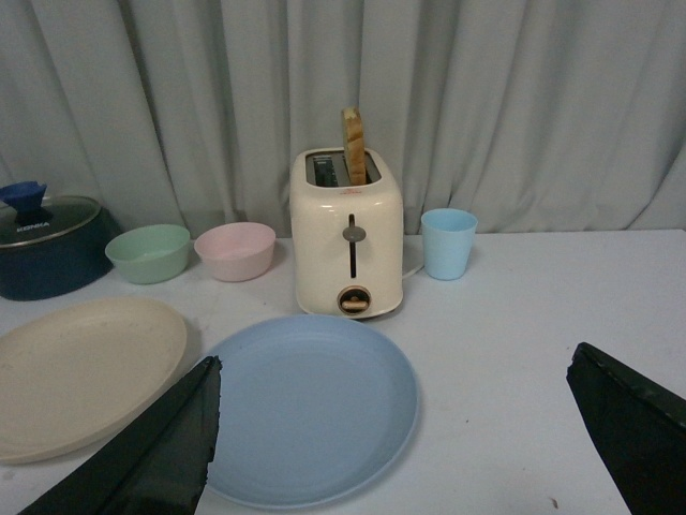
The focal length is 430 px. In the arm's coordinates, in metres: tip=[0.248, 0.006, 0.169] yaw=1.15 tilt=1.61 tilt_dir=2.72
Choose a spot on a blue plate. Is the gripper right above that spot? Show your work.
Blue plate: pixel (319, 401)
Going straight down, the gripper lands: below the image
Error right in the image ~ -0.039 m
Error up in the image ~ 0.234 m
Image right, in the arm's axes = (cos(yaw), sin(yaw)) = (cos(1.15), sin(1.15)) = (0.408, 0.913)
Image up, in the arm's axes = (-sin(yaw), cos(yaw)) = (-0.913, 0.408)
Move = error right * image right + error up * image up = -0.039 * (0.408, 0.913) + 0.234 * (-0.913, 0.408) = (-0.230, 0.060) m
Goal = tip + move = (0.248, 0.006) + (-0.230, 0.060) = (0.018, 0.066) m
Distance to move = sqrt((-0.230)**2 + 0.060**2) = 0.238 m
Lined up (within 0.02 m)? 0.238 >= 0.02, so no
